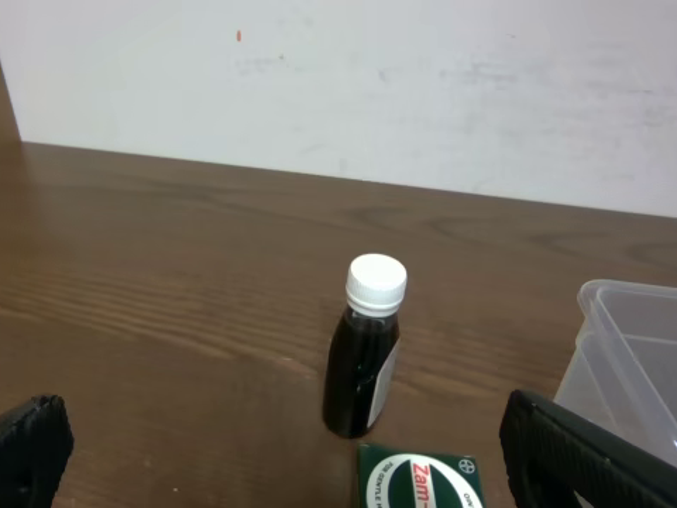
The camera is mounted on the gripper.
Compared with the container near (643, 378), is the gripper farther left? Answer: Yes
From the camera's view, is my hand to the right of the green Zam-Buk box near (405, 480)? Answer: No
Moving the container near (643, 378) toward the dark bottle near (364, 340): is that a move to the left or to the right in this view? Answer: Left
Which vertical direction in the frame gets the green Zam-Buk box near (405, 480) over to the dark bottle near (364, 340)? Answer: Up
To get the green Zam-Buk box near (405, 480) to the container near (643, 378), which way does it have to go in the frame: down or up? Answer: Up
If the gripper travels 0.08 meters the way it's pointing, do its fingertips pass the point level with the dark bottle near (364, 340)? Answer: No
